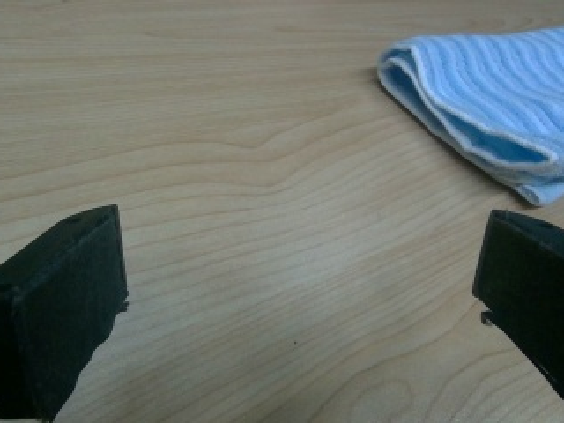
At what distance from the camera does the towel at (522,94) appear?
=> 9.6 in
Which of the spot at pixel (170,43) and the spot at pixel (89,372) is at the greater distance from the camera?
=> the spot at pixel (170,43)
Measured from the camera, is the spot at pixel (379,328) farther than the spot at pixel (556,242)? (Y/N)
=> Y
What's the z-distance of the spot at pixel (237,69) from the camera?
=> 8.9 in
